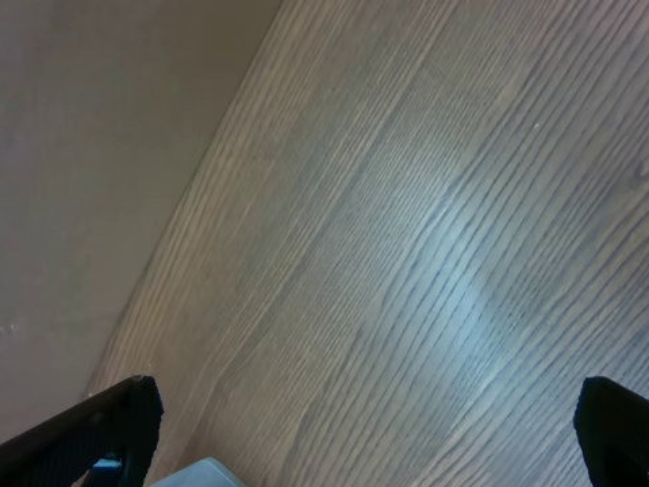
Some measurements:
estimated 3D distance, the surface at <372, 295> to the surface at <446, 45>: 239 millimeters
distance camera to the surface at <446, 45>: 386 millimeters
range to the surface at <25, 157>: 357 millimeters
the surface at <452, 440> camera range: 385 millimeters
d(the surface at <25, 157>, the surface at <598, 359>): 480 millimeters
